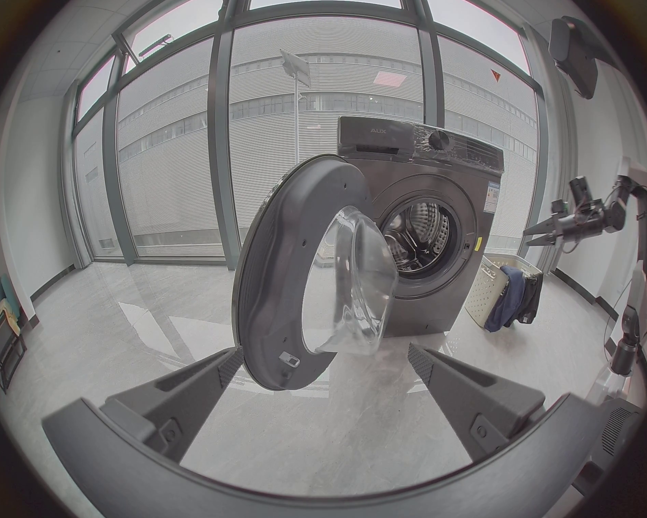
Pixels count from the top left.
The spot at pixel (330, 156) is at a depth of 9.7 in.
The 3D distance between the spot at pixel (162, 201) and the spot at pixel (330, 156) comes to 70.5 in.
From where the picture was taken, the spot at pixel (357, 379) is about 22.9 in away.
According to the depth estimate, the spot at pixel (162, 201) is 47.7 in from the camera.
